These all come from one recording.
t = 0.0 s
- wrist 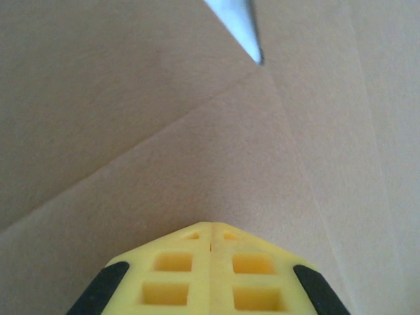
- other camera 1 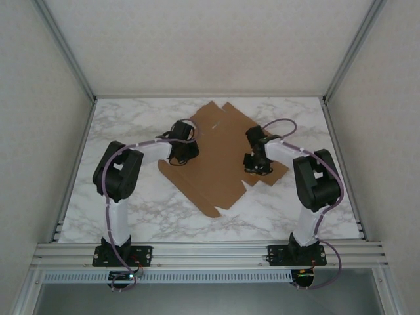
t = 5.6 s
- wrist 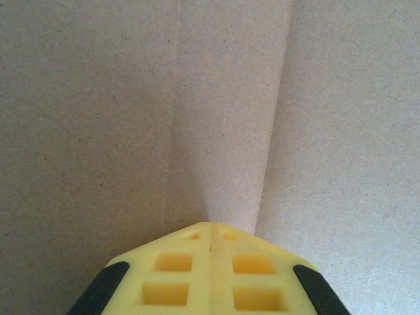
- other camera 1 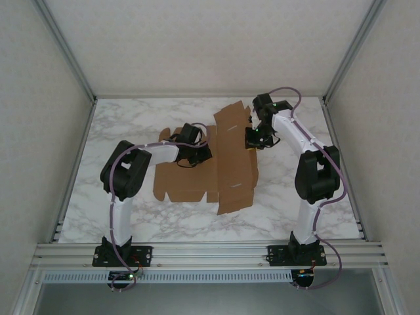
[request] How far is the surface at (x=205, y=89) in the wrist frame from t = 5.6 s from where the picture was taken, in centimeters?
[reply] ~8.3 cm
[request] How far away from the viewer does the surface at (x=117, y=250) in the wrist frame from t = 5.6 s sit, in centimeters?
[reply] ~7.7 cm
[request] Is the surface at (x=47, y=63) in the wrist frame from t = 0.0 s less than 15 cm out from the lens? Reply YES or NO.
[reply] YES
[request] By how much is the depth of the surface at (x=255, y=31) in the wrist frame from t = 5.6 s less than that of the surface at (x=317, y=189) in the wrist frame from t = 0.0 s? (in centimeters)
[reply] 2.8 cm
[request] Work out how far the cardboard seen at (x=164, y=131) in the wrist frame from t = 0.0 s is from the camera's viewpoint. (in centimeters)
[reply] ~8.0 cm
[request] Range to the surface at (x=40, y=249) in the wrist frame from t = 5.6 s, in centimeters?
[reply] ~6.4 cm
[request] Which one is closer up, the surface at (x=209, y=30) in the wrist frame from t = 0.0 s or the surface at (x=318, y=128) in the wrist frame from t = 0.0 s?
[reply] the surface at (x=209, y=30) in the wrist frame from t = 0.0 s
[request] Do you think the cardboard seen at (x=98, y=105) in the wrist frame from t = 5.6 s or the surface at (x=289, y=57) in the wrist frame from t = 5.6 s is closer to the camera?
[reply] the cardboard seen at (x=98, y=105) in the wrist frame from t = 5.6 s
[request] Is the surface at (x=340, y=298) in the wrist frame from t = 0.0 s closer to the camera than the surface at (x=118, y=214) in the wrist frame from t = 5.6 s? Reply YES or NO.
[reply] NO
